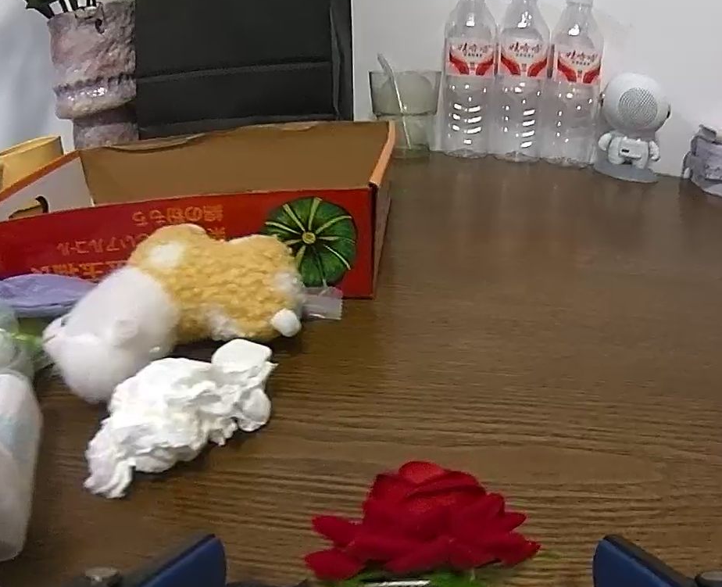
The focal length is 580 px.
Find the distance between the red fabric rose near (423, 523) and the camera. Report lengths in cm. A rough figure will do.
The depth is 14 centimeters.
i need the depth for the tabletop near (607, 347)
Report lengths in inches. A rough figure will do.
12 inches or so.
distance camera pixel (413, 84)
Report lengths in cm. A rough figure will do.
That's 70 centimeters.
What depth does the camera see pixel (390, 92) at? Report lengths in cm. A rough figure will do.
Roughly 69 centimeters.
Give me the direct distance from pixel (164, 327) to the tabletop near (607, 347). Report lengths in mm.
They're about 235 millimeters apart.
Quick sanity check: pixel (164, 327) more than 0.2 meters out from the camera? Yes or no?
Yes
